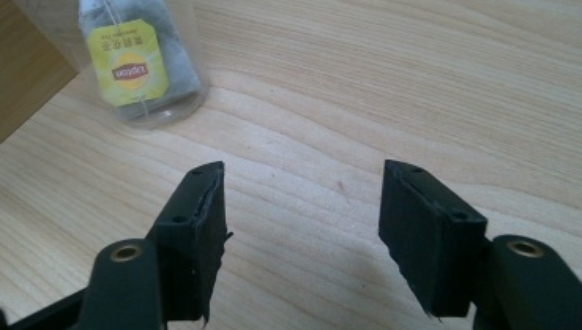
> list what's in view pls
A clear container with a yellow-tagged tea bag in it, a wood-grain surface, and two black gripper fingers.
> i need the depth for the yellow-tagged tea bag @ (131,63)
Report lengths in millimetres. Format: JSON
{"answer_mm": 142}
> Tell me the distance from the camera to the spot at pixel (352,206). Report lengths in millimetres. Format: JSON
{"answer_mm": 131}
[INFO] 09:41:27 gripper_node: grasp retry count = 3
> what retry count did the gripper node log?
3 retries
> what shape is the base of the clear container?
round
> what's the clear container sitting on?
a light wood surface
